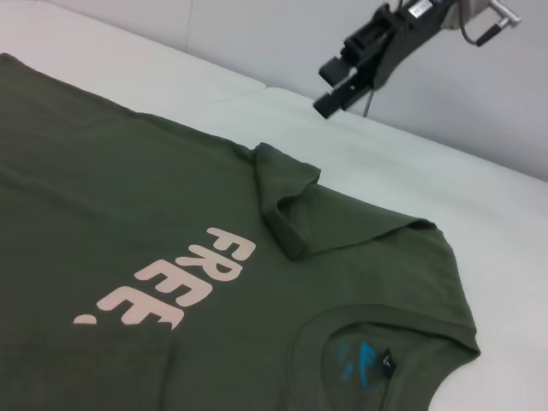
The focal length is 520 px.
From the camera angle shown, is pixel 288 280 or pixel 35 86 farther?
pixel 35 86

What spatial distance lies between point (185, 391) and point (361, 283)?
0.612 feet

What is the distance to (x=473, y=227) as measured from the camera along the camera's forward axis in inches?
22.80

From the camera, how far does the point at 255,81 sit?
2.973ft

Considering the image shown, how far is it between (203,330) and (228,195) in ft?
0.64

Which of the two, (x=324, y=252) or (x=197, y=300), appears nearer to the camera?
(x=197, y=300)

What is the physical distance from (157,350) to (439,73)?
0.65 metres

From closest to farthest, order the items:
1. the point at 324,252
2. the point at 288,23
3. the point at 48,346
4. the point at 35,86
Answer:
1. the point at 48,346
2. the point at 324,252
3. the point at 35,86
4. the point at 288,23

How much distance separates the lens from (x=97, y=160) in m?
0.52

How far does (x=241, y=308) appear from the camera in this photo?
368 mm

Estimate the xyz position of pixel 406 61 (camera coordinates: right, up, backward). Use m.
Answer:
(0.213, 0.227, -0.808)

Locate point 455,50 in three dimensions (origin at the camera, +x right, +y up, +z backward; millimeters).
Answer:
(277, 232, -776)

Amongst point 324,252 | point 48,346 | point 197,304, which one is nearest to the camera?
point 48,346

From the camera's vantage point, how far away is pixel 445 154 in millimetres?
791

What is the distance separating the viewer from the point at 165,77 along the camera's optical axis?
2.662 feet

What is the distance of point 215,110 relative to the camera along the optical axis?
732 millimetres

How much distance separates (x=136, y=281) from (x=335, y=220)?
0.706 feet

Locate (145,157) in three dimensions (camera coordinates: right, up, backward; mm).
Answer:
(-127, 54, -545)

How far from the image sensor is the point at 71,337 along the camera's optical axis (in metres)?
0.31

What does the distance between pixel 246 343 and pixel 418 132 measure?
604 millimetres

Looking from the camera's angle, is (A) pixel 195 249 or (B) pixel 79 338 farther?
(A) pixel 195 249

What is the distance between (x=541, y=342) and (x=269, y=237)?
0.765 ft

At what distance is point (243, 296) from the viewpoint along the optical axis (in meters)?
0.38
